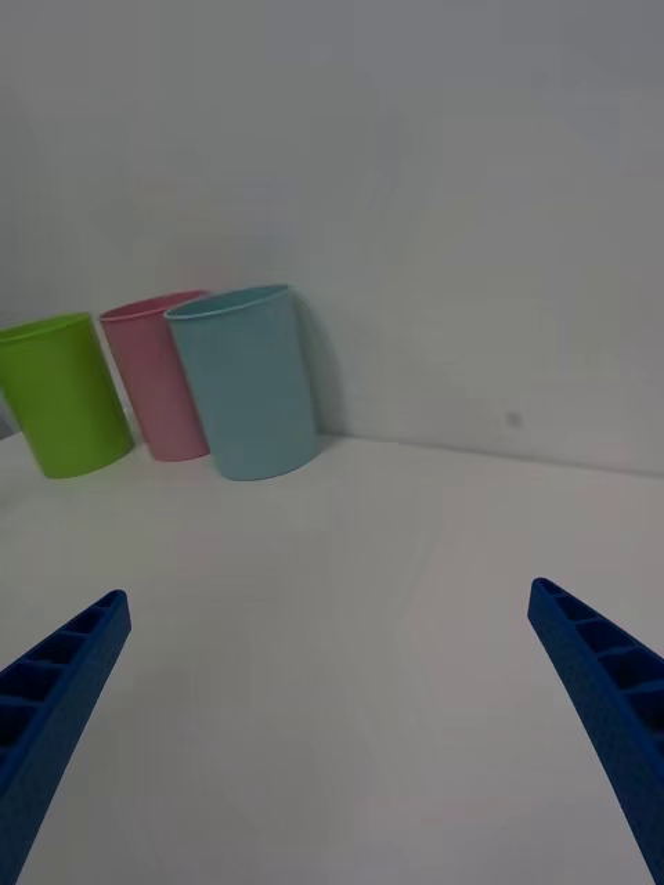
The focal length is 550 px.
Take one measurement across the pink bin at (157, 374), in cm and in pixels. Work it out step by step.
Real span ≈ 23.2 cm
Edges: (154, 297), (154, 457)
Apparent span = 457 − 297 = 160 px
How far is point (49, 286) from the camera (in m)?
0.979
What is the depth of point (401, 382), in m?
0.643
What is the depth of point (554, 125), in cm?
43.4
